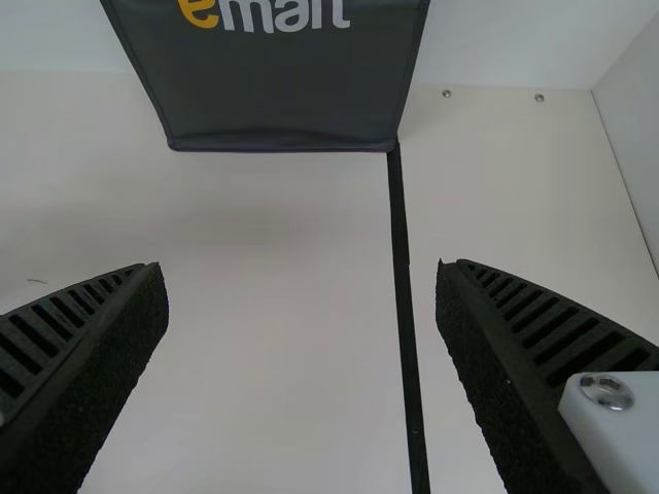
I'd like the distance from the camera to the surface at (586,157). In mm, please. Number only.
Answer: 553
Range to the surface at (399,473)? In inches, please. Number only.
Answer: 14.8
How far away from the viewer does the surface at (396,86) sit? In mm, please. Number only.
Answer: 442
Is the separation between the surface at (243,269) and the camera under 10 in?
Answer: no
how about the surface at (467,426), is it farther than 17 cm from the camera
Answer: yes
